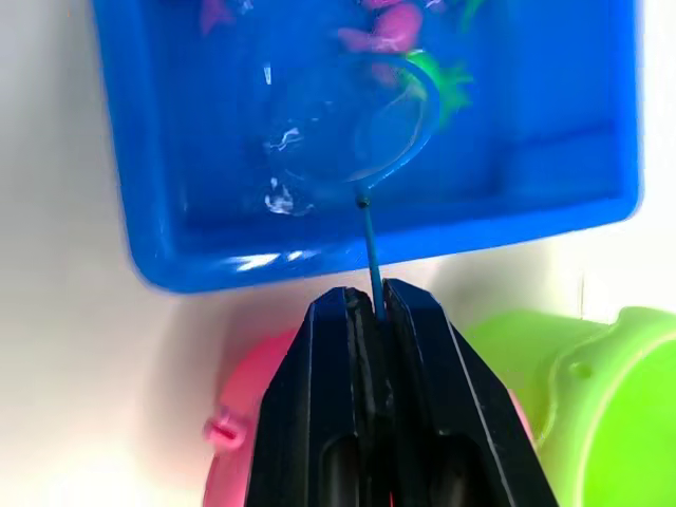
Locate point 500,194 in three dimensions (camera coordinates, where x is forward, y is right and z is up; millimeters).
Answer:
(216, 85, 29)

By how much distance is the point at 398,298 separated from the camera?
0.078 metres

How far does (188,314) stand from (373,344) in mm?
122

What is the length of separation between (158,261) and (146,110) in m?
0.038

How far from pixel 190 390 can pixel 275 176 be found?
9.6cm

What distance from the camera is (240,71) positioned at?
166 mm

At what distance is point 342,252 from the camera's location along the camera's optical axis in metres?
0.126

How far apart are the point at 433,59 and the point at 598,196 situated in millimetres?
98

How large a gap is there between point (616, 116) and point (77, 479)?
10.53 inches

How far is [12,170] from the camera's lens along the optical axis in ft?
0.475

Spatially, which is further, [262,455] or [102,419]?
[102,419]

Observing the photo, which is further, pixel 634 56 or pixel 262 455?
pixel 634 56

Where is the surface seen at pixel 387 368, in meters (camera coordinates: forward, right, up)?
(0.068, 0.008, -0.019)

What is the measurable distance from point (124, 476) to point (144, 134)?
142 mm

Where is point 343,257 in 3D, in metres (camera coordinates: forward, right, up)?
(0.126, 0.002, -0.002)

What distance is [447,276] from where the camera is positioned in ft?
0.719

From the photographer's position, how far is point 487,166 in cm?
21.5

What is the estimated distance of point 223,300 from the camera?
175 millimetres

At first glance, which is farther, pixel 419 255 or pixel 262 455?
pixel 419 255

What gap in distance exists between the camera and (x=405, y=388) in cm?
6.5

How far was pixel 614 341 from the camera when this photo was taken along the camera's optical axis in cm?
16.0
